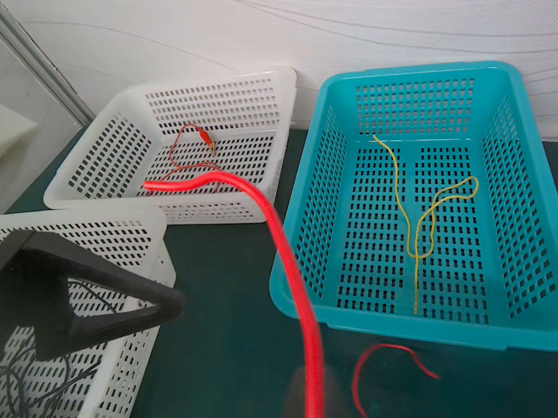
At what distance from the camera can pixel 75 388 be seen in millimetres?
423

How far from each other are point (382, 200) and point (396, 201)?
0.061 feet

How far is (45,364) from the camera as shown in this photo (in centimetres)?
45.6

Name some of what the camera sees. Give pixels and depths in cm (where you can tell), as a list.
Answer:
- black cable (9, 387)
- red clip lead (205, 137): 62.1 cm
- yellow cable (421, 222)

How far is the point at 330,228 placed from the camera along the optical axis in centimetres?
42.8

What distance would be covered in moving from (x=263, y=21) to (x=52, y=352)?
1.491 ft

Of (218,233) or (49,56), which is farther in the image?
(49,56)

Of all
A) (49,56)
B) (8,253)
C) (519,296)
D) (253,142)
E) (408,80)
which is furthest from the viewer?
(49,56)

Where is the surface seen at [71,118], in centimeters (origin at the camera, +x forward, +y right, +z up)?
(82.0, -48.5, 20.3)

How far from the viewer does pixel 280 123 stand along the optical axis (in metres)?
0.448

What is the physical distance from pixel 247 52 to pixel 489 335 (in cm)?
49.4

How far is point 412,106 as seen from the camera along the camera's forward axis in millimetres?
463

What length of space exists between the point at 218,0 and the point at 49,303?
1.480 feet

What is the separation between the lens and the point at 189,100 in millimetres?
609

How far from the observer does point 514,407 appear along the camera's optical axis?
282mm

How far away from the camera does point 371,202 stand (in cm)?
45.2

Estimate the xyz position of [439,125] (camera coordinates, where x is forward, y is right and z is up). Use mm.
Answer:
(466, 246, 119)

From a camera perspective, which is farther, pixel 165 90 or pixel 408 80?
pixel 165 90
